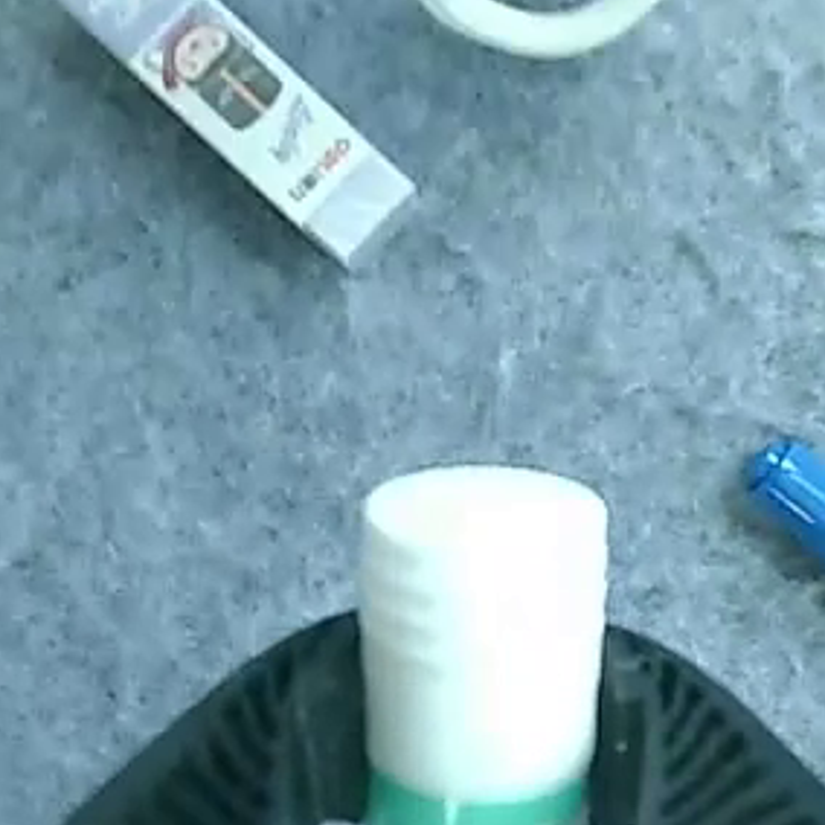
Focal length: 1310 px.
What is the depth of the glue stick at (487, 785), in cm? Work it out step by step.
Physical size ≈ 1.9 cm
Endpoints: (370, 785), (582, 785)
Size in the image = 582 - 370 = 212 px
Distance = focal length * physical size / size in the image = 1310 * 1.9 / 212 = 11.7 cm
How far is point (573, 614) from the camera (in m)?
0.111
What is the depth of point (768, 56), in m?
0.209
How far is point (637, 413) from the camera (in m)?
0.207
